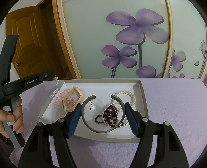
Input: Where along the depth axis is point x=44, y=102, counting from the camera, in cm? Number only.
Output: 25.2
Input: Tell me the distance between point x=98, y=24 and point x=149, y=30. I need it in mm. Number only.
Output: 362
